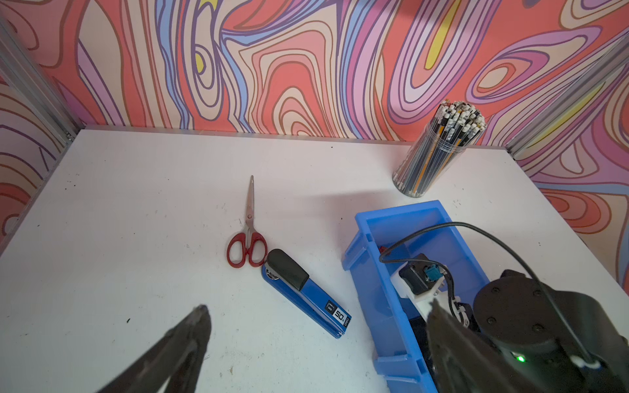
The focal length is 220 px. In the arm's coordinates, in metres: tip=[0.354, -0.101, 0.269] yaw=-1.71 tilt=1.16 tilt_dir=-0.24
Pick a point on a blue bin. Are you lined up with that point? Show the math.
Blue bin: at (385, 225)
Spot straight below the gripper: (273, 361)
Gap right in the image ≈ 0.153 m
Gap up in the image ≈ 0.163 m
Image right, in the arm's axes = (cos(yaw), sin(yaw)) = (cos(-1.71), sin(-1.71)) = (-0.139, -0.990)
Image up, in the arm's axes = (-sin(yaw), cos(yaw)) = (0.990, -0.139)
Move = gap right × image right + gap up × image up = 0.153 × (-0.139, -0.990) + 0.163 × (0.990, -0.139) = (0.140, -0.174) m
Goal = tip + move = (0.354, -0.101) + (0.140, -0.174) = (0.494, -0.275) m
Distance to move = √(0.140² + (-0.174)²) = 0.223 m
Lined up (within 0.02 m)? 0.223 ≥ 0.02, so no
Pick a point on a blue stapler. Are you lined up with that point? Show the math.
Blue stapler: at (285, 274)
Spot straight below the gripper: (273, 361)
Gap right in the image ≈ 0.001 m
Gap up in the image ≈ 0.087 m
Image right, in the arm's axes = (cos(yaw), sin(yaw)) = (cos(-1.71), sin(-1.71)) = (-0.139, -0.990)
Image up, in the arm's axes = (-sin(yaw), cos(yaw)) = (0.990, -0.139)
Move = gap right × image right + gap up × image up = 0.001 × (-0.139, -0.990) + 0.087 × (0.990, -0.139) = (0.086, -0.013) m
Goal = tip + move = (0.354, -0.101) + (0.086, -0.013) = (0.440, -0.114) m
Distance to move = √(0.086² + (-0.013)²) = 0.087 m
Lined up (within 0.02 m)? 0.087 ≥ 0.02, so no
